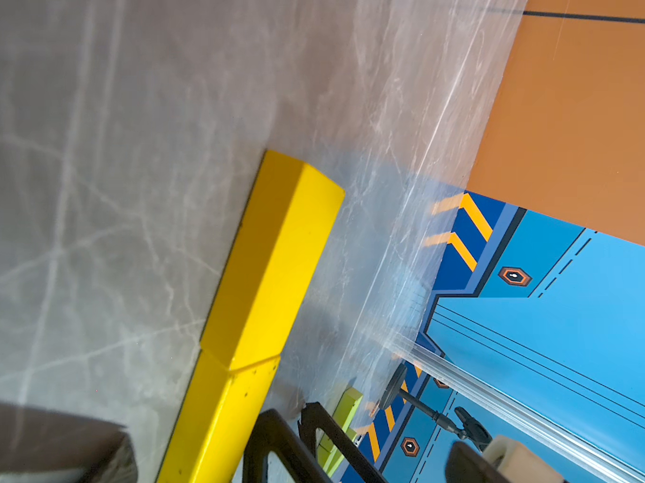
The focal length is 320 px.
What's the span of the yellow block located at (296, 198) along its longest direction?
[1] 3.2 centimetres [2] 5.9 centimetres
2
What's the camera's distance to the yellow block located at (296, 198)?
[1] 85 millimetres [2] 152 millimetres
1
